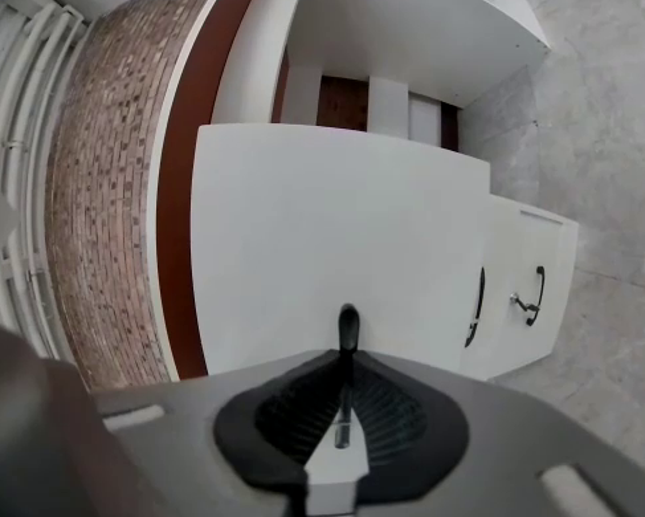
> Can you tell me which is farther away, the spot at pixel 235,365 or the spot at pixel 429,130? Answer in a sentence.
In this photo, of the spot at pixel 235,365 and the spot at pixel 429,130, the more distant one is the spot at pixel 429,130.
> Taking depth into account, what's the distance between the spot at pixel 289,347 and the spot at pixel 429,130? Reply in plain English.
Straight-line distance, the spot at pixel 289,347 to the spot at pixel 429,130: 0.946 m.
> Are the camera and the spot at pixel 492,281 more than 0.1 m apart?
Yes
